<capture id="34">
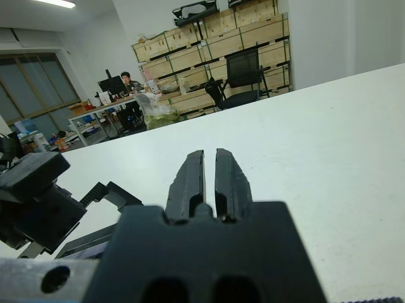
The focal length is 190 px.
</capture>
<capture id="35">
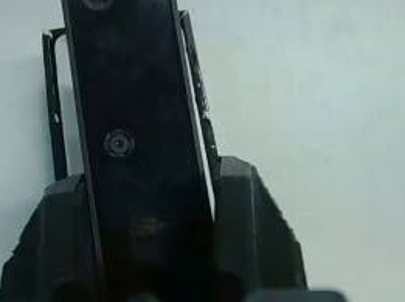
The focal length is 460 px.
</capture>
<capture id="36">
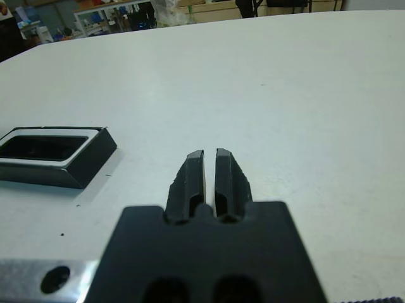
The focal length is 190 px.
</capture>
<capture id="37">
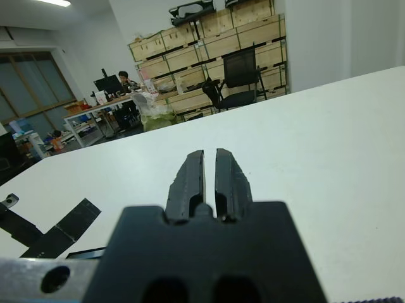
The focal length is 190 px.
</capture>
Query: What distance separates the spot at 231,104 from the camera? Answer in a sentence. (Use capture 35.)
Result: The camera is separated from the spot at 231,104 by 16.9 centimetres.
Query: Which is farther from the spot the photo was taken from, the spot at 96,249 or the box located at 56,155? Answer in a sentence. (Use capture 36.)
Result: Looking at the spot at 96,249 and the box located at 56,155, the one further back is the box located at 56,155.
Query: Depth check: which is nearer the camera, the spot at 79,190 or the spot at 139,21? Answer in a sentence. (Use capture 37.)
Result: The nearer to the camera, of the spot at 79,190 and the spot at 139,21, is the spot at 79,190.
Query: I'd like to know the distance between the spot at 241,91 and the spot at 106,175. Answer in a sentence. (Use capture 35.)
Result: A string stretched from the spot at 241,91 to the spot at 106,175 would measure 7.8 centimetres.
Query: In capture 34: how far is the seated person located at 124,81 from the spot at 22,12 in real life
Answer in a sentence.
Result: The distance separating the spot at 22,12 and the seated person located at 124,81 is roughly 180.6 centimetres.
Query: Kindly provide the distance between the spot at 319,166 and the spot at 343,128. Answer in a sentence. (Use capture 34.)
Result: Between the spot at 319,166 and the spot at 343,128, the distance is 11.7 centimetres.
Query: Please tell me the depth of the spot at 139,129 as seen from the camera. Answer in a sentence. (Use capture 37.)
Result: The estimated depth of the spot at 139,129 from the camera is 333.0 centimetres.
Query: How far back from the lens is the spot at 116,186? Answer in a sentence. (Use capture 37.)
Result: The depth at the spot at 116,186 is 39.2 centimetres.
